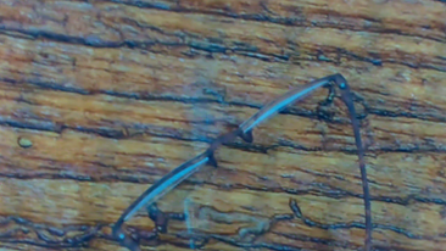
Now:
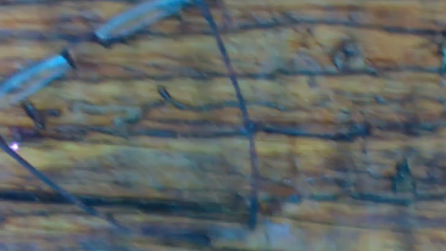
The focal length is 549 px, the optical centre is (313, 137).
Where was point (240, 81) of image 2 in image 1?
[373, 202]
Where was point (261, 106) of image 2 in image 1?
[389, 231]
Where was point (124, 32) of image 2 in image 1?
[267, 139]
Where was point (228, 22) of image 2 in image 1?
[369, 142]
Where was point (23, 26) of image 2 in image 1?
[162, 123]
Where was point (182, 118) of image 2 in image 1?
[308, 235]
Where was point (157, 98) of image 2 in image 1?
[287, 211]
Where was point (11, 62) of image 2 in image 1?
[141, 158]
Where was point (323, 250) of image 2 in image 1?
out of view
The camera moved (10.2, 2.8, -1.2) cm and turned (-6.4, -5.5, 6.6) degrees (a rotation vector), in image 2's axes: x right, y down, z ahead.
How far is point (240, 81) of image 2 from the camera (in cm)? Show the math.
Same point in image 1: (373, 202)
Lens distortion: small
Corrected for the turn = (373, 202) rotated by (6.4, 5.5, -6.6) degrees = (430, 131)
Parallax in x = 430 - 240 = 190 px
Pixels from centre = 430 - 313 = 117 px
Depth = (focal length * move right - pixels from centre * move ahead) / parallax = (549 * 10.2 - 117 * (-1.2)) / 190 = (5599.8 - (-140.4)) / 190 = 5740.2 / 190 = 30.2 cm
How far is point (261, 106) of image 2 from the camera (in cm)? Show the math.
Same point in image 1: (389, 231)
Lens distortion: small
Corrected for the turn = (389, 231) rotated by (6.4, 5.5, -6.6) degrees = (449, 158)
Parallax in x = 449 - 261 = 188 px
Pixels from centre = 449 - 313 = 136 px
Depth = (focal length * move right - pixels from centre * move ahead) / parallax = (549 * 10.2 - 136 * (-1.2)) / 188 = (5599.8 - (-163.2)) / 188 = 5763 / 188 = 30.7 cm
